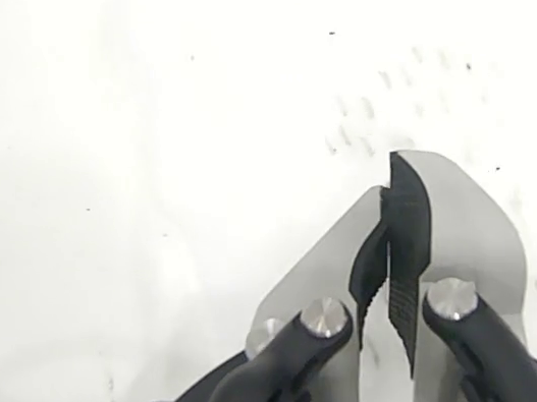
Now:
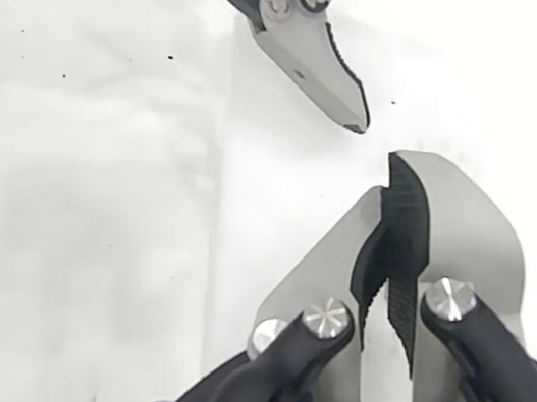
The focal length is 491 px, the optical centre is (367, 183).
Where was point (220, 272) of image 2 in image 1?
[212, 225]
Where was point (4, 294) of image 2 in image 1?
out of view
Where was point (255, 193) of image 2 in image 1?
[239, 112]
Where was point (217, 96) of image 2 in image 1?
out of view
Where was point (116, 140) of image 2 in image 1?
[65, 78]
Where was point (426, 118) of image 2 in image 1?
out of view
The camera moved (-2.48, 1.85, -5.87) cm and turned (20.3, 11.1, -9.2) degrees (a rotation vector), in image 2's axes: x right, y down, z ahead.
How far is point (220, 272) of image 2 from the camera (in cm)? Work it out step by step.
Same point in image 1: (212, 225)
Lens distortion: small
Corrected for the turn = (212, 225) rotated by (-20.3, -11.1, 9.2) degrees = (56, 386)
Shift in x = 56 - 220 = -164 px
Pixels from centre = 56 - 367 = -311 px
Depth = (focal length · move right - pixels from centre · move ahead) / shift = (491 · (-2.48) - (-311) · (-5.87)) / (-164) = (-1217.68 - 1825.57) / (-164) = -3043.25 / (-164) = 18.6 cm
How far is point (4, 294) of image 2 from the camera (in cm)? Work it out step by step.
Same point in image 1: out of view, so can't triangulate
Depth ≈ 16.4 cm
